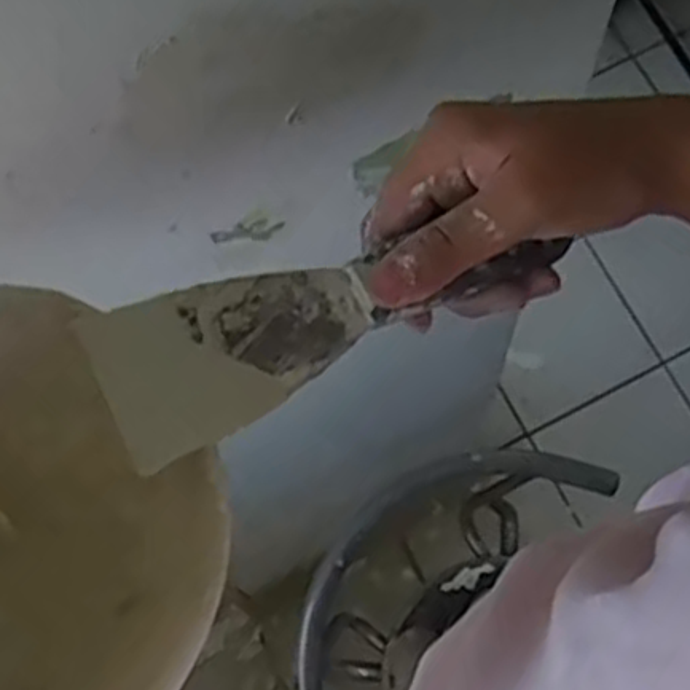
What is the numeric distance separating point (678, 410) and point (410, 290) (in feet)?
5.83

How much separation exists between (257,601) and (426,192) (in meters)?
1.63

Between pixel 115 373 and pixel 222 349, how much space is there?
1.41 inches

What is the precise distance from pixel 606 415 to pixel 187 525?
1.80 m

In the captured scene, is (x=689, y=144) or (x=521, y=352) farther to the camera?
(x=521, y=352)

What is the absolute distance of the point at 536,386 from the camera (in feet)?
6.60

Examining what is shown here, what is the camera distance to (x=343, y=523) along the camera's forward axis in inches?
54.48

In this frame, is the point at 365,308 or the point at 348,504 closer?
the point at 365,308

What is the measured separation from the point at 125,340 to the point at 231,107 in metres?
0.17

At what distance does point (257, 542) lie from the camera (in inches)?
74.69

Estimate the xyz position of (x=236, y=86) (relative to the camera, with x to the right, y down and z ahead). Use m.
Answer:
(-0.047, -0.111, 0.446)

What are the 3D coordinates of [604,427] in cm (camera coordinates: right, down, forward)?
(52.2, 16.7, 204.5)

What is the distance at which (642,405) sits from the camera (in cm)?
201.7

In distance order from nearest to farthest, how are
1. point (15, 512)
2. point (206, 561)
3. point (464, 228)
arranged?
point (206, 561), point (464, 228), point (15, 512)

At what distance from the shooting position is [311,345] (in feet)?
1.16

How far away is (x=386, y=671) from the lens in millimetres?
1388

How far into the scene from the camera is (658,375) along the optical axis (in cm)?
198.2

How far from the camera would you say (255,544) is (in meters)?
1.89

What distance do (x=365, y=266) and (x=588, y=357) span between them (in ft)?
5.52

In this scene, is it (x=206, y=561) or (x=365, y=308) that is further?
(x=365, y=308)

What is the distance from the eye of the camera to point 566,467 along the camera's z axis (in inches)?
48.92

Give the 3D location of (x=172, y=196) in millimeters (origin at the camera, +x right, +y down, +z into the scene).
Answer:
(-83, -71, 500)

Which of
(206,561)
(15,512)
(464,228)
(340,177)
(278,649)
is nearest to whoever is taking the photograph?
(206,561)
